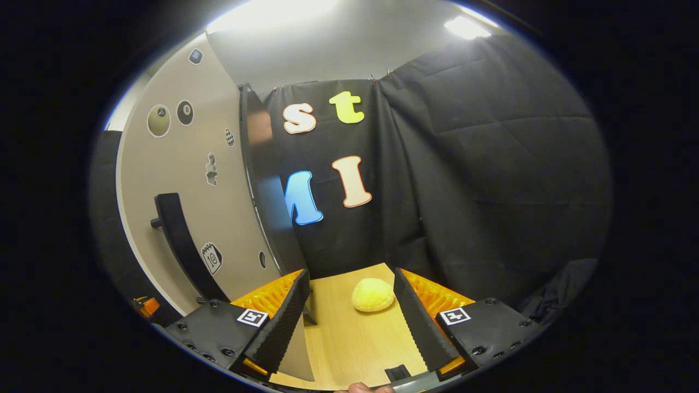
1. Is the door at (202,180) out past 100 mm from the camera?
yes
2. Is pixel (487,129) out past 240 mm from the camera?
yes
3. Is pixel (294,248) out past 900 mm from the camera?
no
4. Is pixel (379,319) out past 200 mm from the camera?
yes
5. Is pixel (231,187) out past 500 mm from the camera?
no
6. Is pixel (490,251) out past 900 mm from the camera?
no
